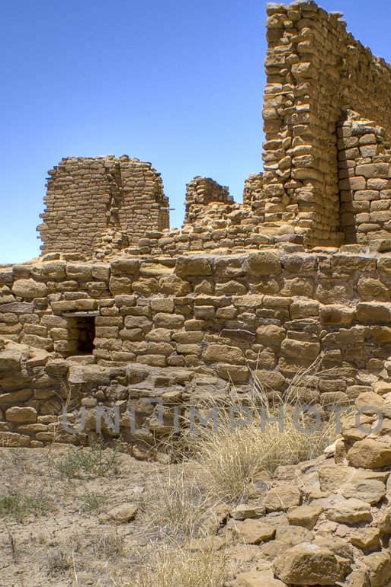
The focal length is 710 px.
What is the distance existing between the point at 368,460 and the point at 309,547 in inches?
43.4

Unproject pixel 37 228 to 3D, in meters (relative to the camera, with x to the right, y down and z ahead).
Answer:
(-3.83, -1.52, 18.11)

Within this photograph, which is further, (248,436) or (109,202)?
(109,202)

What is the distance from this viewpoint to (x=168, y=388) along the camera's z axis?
6.62 metres

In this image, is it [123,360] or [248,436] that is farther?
[123,360]

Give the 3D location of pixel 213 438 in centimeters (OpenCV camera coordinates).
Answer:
(13, 106, 511)

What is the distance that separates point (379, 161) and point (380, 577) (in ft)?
23.3

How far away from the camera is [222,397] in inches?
247

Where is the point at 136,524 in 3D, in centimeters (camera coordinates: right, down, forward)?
(-38, 147, 440)

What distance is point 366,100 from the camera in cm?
1060

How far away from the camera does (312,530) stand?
326cm

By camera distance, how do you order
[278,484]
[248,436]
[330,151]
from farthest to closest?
1. [330,151]
2. [248,436]
3. [278,484]

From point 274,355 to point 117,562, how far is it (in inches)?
117

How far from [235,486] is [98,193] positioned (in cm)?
1363

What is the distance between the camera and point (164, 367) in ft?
22.5

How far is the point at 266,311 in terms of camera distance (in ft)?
21.0

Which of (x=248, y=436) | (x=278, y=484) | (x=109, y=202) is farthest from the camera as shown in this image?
(x=109, y=202)

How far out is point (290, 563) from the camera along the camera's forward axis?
9.00 feet

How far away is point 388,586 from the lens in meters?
3.15

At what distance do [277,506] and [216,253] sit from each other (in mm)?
4302

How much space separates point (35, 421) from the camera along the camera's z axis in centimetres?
692

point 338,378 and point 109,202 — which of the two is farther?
point 109,202

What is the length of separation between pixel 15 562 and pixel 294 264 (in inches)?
139
